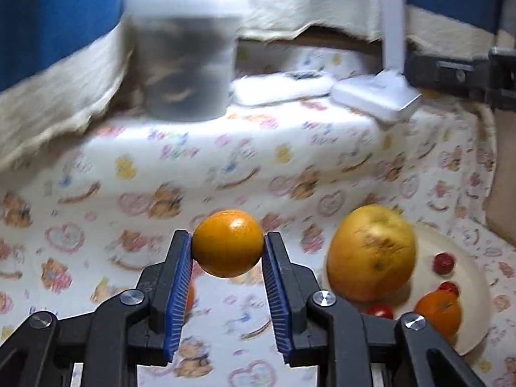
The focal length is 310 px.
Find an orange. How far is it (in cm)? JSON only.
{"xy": [229, 240], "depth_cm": 10.7}
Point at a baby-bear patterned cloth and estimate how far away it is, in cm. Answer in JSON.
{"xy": [63, 231], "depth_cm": 23.5}
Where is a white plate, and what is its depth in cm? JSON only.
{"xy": [470, 279], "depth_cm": 23.7}
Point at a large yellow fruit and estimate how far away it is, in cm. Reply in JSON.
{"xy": [370, 260], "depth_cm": 21.7}
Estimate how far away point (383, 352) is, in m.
0.057
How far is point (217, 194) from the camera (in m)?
0.263
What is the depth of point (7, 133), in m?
0.157
